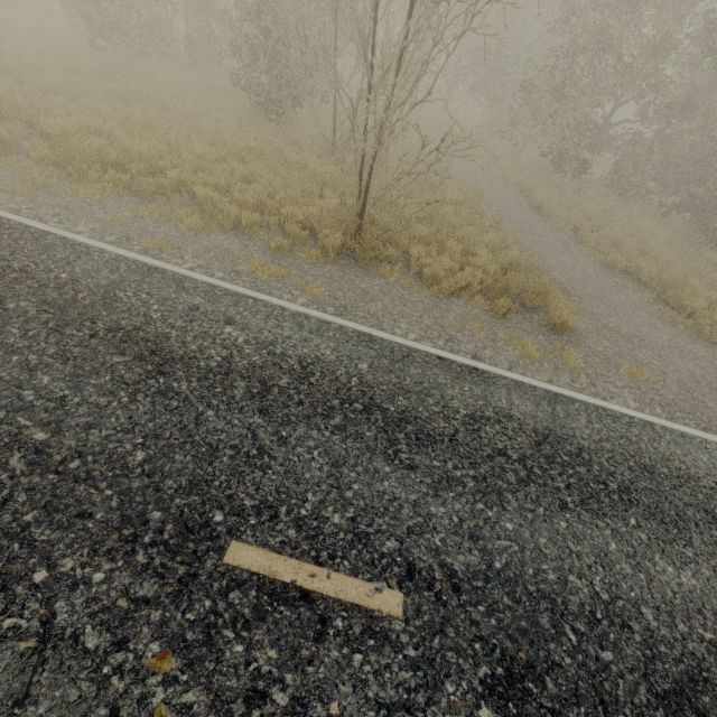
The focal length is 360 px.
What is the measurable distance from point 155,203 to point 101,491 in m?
6.52

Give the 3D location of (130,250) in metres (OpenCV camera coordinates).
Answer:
(-3.82, -1.81, 6.00)

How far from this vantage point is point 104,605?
253 centimetres

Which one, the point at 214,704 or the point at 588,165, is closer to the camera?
the point at 214,704

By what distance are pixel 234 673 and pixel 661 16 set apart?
2258 centimetres

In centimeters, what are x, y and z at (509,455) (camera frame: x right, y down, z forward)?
(186, 119, 442)

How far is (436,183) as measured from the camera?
12.9 metres

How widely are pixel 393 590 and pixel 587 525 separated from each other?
2.39 meters

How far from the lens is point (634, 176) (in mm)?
17969

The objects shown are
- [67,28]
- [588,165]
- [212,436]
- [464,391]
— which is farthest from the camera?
[67,28]

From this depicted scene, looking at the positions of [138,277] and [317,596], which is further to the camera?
[138,277]

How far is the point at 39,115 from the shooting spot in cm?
891

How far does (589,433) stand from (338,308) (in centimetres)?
426

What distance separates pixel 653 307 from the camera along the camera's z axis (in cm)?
1011

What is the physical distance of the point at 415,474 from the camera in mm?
3887

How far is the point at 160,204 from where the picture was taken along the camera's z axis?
24.5 feet

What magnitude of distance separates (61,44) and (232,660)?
904 inches

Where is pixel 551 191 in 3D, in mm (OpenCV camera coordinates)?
(9147, -7928, 16969)

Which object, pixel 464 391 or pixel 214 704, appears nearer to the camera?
pixel 214 704

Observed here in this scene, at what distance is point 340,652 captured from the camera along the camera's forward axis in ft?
8.66

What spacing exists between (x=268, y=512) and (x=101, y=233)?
230 inches

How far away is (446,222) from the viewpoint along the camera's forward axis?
363 inches

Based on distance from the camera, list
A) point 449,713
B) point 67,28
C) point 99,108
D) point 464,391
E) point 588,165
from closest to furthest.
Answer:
point 449,713, point 464,391, point 99,108, point 588,165, point 67,28
